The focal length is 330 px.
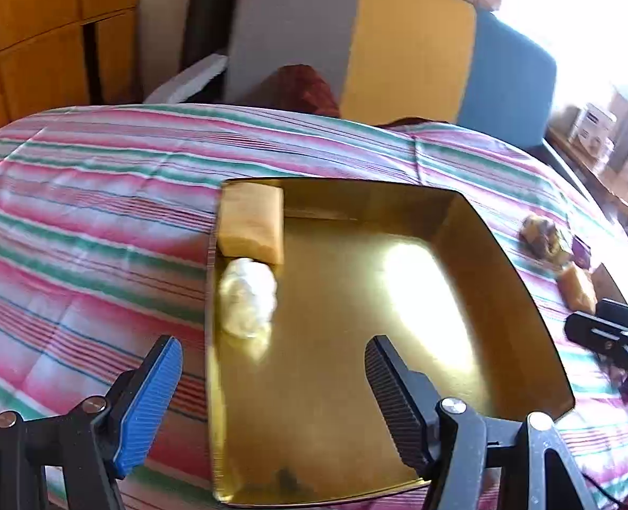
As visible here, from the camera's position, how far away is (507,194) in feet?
1.660

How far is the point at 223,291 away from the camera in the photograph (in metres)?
0.238

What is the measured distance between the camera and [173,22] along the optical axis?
39.10 inches

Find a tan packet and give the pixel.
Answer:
[577,287]

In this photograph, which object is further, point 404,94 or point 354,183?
point 404,94

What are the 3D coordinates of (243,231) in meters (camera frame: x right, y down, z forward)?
(-0.060, -0.020, 0.275)

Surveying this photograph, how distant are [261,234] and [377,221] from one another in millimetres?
154

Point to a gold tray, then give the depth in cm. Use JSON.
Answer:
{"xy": [482, 226], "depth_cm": 31.7}

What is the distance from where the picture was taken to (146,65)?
111.3cm

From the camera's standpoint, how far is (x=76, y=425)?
0.186ft

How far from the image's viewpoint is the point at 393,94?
913 millimetres

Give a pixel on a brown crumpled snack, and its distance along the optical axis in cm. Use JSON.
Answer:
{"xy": [543, 234], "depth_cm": 39.1}

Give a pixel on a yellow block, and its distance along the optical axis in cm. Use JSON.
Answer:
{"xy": [252, 221], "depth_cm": 28.1}

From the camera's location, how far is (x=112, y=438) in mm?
59

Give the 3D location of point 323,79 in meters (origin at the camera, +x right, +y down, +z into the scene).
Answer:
(0.041, -0.539, 0.903)

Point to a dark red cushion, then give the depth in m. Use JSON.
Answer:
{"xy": [301, 88], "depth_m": 0.848}

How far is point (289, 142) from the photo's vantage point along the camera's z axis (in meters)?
0.470

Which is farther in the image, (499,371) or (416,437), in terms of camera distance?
(499,371)

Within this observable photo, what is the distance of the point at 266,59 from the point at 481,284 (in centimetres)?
91.0

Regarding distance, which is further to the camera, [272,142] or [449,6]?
[449,6]

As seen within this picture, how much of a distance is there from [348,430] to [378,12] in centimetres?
103.8

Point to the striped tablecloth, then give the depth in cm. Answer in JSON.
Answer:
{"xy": [57, 221], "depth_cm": 29.1}

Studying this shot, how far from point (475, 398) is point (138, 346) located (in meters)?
0.285
